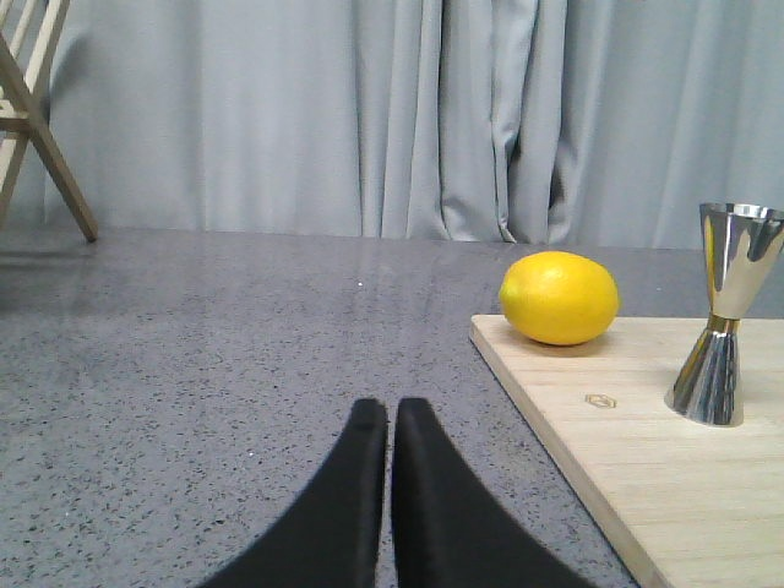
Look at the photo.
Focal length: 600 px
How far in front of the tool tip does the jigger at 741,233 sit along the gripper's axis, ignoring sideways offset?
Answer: ~19 cm
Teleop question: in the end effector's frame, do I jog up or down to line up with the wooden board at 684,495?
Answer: down
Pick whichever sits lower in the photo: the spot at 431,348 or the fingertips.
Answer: the fingertips
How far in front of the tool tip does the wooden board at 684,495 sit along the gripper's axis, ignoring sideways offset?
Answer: ~12 cm
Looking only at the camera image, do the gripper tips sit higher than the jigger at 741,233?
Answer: no
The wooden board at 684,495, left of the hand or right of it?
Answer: right
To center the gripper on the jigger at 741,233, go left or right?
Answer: right
